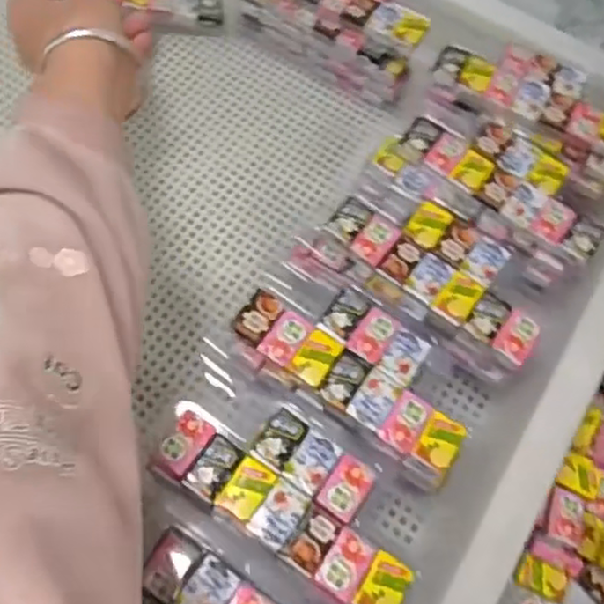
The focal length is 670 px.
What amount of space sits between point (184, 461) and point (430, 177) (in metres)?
0.201

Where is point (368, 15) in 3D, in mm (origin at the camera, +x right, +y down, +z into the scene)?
(41, -178, 413)

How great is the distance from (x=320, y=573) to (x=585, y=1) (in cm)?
48.7

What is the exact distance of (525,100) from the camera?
1.300 feet

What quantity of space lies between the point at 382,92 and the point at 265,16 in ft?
0.303

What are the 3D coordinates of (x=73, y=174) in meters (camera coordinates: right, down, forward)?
(-0.089, -0.050, 0.259)

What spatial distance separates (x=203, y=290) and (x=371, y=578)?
0.177 meters

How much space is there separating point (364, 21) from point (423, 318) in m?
0.197

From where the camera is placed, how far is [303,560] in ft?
0.926

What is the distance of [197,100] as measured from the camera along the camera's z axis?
0.436 metres

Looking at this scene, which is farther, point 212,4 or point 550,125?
point 212,4

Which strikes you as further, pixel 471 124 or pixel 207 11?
pixel 207 11

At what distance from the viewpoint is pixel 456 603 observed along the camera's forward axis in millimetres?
285

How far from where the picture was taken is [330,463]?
11.76 inches

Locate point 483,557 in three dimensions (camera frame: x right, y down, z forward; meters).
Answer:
(0.077, 0.108, 0.294)

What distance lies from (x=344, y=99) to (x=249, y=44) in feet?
0.255

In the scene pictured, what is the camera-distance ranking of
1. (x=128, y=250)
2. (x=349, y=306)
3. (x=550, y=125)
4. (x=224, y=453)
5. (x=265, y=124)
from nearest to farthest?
1. (x=128, y=250)
2. (x=224, y=453)
3. (x=349, y=306)
4. (x=550, y=125)
5. (x=265, y=124)

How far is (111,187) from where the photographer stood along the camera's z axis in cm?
26.9

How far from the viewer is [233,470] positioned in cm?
29.5

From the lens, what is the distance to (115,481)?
0.213m

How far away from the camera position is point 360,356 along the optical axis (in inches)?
12.67

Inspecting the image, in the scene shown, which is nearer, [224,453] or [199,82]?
[224,453]

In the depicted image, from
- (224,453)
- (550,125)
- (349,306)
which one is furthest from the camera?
(550,125)
